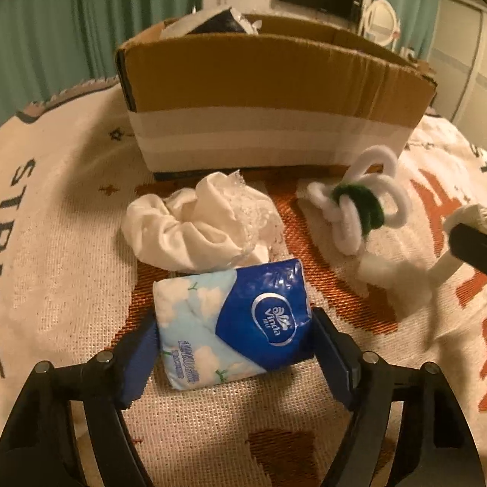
On which side should I place a label so it stays clear of the white scrunchie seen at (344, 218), left or right? left
To push the white scrunchie aside, should the gripper travel along the right or left part of the frame? right
